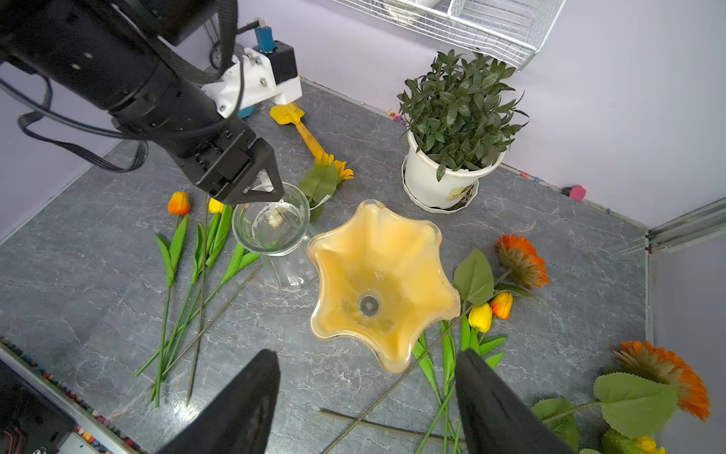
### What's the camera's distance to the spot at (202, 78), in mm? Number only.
178

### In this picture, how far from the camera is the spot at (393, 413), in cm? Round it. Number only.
39

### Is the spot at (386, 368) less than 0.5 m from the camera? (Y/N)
Y

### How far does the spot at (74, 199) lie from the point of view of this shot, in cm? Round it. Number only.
51

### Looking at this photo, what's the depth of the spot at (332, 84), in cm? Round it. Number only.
65

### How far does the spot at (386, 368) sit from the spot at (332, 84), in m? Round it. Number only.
0.63

